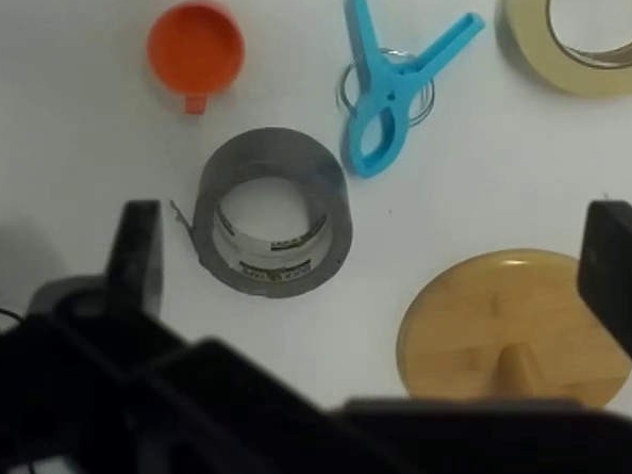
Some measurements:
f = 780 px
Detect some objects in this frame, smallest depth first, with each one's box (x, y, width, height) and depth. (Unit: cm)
- gray duct tape roll: [188, 128, 164, 169]; 52.2 cm
- round wooden lid: [397, 249, 234, 158]; 55.6 cm

